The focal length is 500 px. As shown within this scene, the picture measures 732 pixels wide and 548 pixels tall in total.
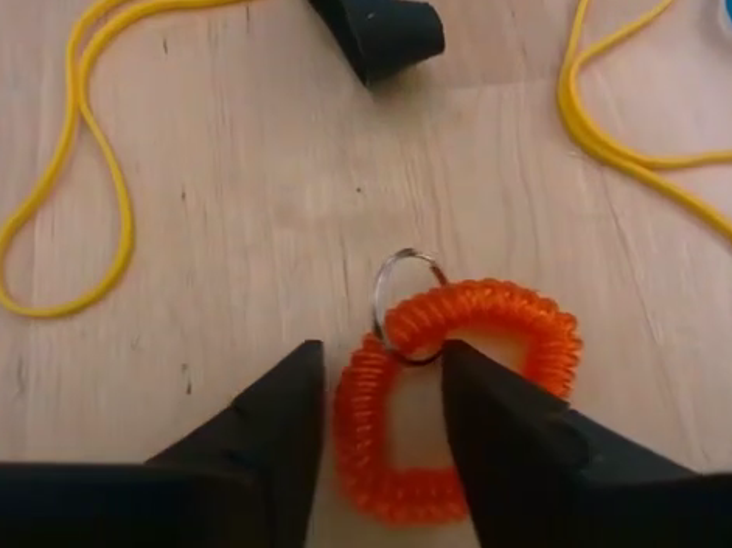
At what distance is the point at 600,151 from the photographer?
10.8 centimetres

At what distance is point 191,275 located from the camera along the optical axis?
0.326ft

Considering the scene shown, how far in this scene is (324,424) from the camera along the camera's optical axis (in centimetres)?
9.1

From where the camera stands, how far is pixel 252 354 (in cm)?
9.6

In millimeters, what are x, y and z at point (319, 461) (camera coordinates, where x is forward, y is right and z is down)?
(92, -9, 35)

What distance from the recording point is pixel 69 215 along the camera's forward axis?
0.101m

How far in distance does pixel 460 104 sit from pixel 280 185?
0.141 ft

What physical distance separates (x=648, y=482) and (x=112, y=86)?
0.120 m

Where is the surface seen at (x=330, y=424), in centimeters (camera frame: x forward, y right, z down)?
(9.1, -0.7, 2.7)

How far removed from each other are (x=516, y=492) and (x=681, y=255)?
0.064 m

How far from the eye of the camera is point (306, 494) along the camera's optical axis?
82 millimetres

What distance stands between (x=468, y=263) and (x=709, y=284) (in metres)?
0.048

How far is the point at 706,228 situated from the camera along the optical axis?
0.106 metres

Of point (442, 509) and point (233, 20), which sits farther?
point (233, 20)

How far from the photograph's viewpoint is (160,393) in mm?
93

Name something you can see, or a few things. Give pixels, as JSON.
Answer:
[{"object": "black clip", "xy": [375, 31]}, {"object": "small metal ring", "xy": [406, 297]}, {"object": "yellow band", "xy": [66, 179]}]

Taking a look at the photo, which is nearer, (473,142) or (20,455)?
(20,455)
